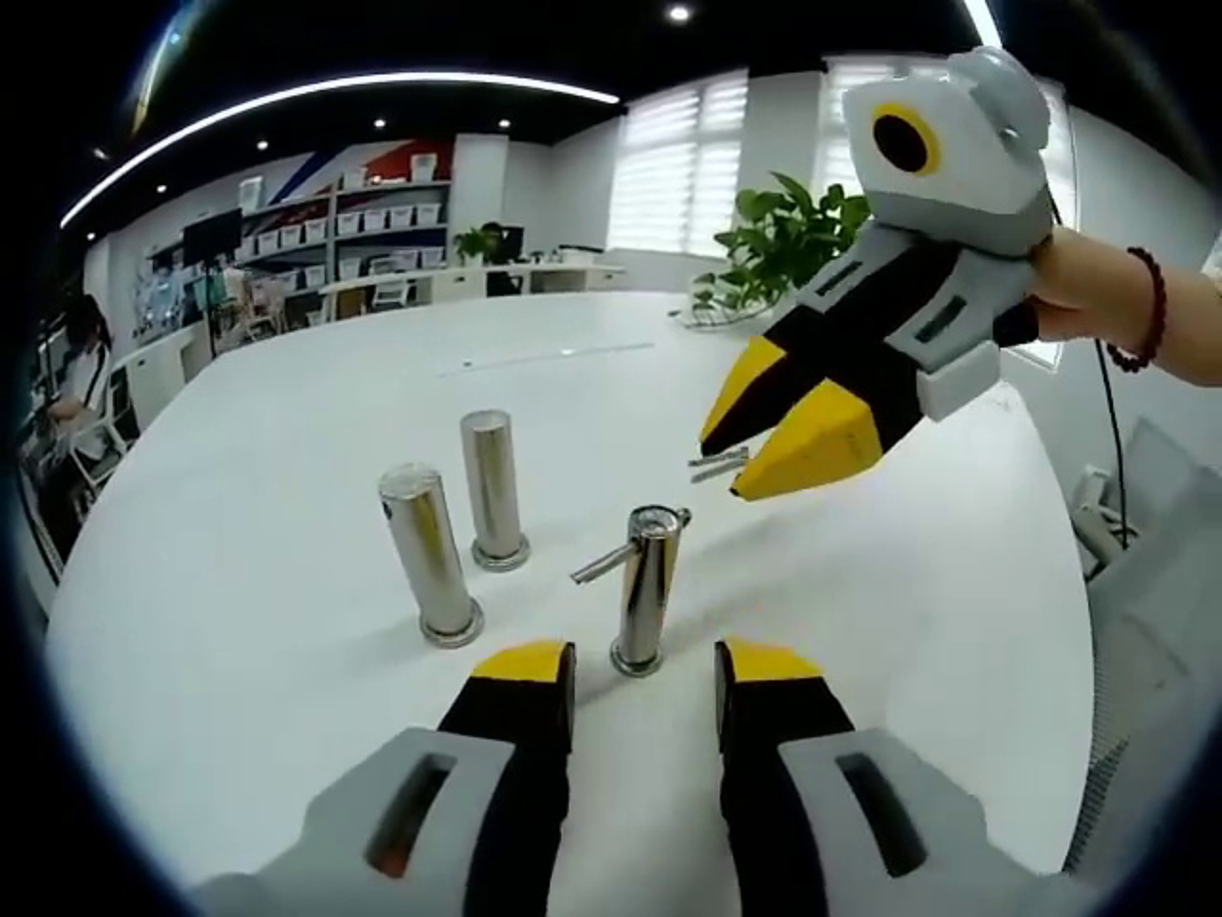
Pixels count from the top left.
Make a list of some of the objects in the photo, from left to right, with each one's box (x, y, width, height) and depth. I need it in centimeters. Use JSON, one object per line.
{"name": "white storage bin", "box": [338, 212, 23, 25], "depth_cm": 325.3}
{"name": "white storage bin", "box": [338, 258, 23, 23], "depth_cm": 354.4}
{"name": "white storage bin", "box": [363, 208, 25, 25], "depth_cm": 344.2}
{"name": "silver metal cylinder", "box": [378, 462, 105, 186], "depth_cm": 9.7}
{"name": "white storage bin", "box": [390, 204, 24, 25], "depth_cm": 363.5}
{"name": "white storage bin", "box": [411, 153, 26, 30], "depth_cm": 346.4}
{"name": "white storage bin", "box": [416, 203, 25, 22], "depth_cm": 384.0}
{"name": "white storage bin", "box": [420, 246, 25, 23], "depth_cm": 414.1}
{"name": "green potted plant", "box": [454, 227, 42, 40], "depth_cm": 279.4}
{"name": "silver metal cylinder", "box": [460, 409, 71, 162], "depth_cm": 16.0}
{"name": "white window blind", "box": [607, 71, 141, 185], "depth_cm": 297.6}
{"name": "silver metal cylinder", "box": [611, 506, 80, 170], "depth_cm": 9.8}
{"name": "green potted plant", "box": [693, 172, 176, 151], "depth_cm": 66.2}

